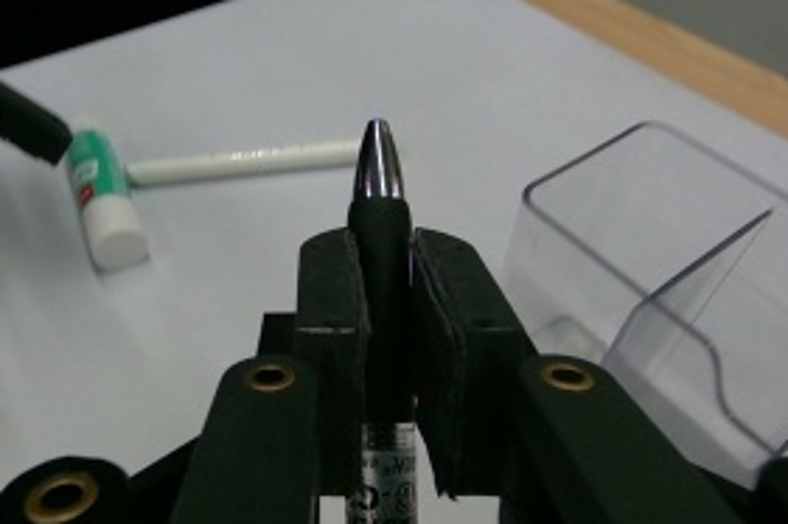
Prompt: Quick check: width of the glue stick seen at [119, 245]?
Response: 24 mm.

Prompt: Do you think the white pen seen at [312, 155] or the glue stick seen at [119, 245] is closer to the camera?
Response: The glue stick.

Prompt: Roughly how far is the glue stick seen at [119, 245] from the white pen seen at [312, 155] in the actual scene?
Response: 110 mm.

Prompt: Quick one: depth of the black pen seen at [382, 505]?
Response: 85 mm.

